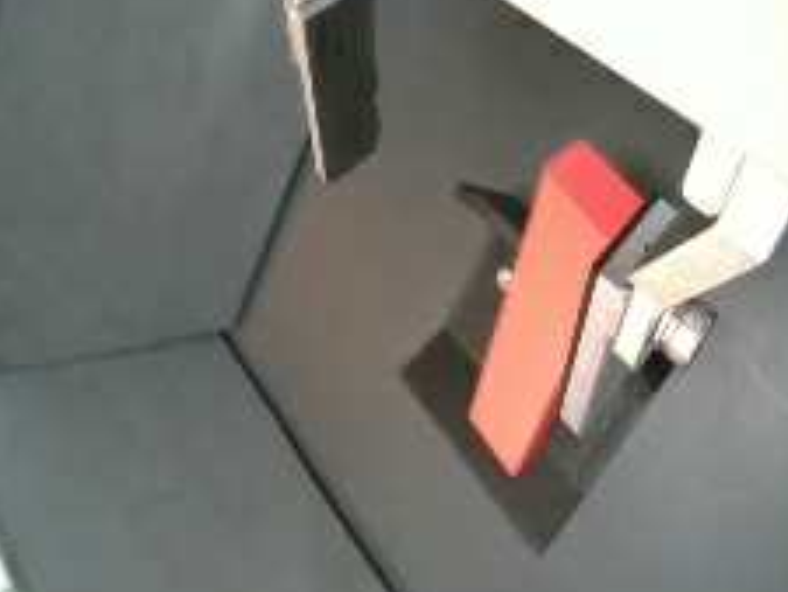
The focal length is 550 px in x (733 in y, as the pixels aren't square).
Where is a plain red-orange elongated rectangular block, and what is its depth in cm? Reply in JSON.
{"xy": [583, 208], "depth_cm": 20.5}
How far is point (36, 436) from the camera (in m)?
0.439
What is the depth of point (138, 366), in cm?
46.7
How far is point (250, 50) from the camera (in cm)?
37.6
